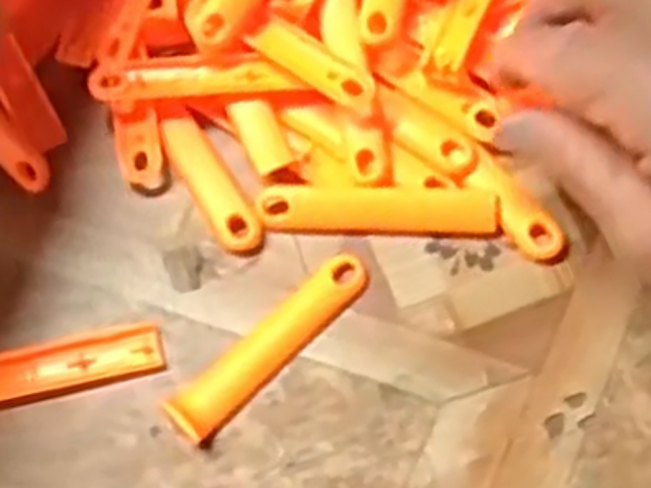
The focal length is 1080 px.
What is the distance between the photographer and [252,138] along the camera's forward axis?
1.166 feet

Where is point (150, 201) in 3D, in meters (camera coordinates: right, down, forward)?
(-0.058, -0.014, 0.357)

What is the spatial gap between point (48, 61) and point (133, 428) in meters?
0.13

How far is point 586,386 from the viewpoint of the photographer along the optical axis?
0.33 metres

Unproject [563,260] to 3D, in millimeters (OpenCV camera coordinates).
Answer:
(75, 5, 343)

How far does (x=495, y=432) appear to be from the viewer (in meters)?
0.33

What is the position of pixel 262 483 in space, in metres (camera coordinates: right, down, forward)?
(-0.019, 0.071, 0.324)

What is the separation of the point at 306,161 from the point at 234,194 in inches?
1.03

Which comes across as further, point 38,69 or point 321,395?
point 38,69

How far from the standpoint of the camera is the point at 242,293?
34.5 centimetres

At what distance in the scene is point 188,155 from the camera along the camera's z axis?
359 millimetres

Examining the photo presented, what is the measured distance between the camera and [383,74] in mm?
358

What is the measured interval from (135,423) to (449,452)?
95 millimetres

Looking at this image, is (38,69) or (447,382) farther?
(38,69)

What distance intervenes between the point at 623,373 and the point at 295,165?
12.2cm

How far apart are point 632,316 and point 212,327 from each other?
130mm

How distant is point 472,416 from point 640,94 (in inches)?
4.41

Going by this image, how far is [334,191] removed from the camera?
0.35 meters

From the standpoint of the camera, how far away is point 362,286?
0.34m

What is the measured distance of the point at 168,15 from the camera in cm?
35.7
